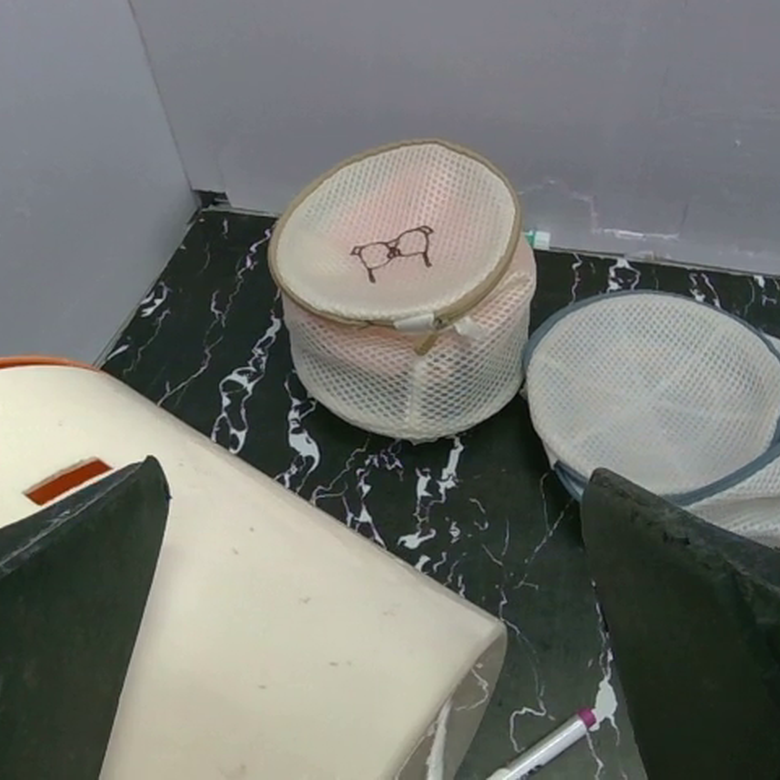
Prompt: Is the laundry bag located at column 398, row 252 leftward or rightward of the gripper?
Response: I'm going with right.

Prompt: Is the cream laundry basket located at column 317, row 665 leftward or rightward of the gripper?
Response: I'm going with left.

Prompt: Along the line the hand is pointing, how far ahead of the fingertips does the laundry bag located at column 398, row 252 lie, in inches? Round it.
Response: The laundry bag located at column 398, row 252 is 11 in ahead.

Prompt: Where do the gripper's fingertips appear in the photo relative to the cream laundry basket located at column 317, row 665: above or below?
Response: The gripper's fingertips appear above the cream laundry basket located at column 317, row 665 in the photo.

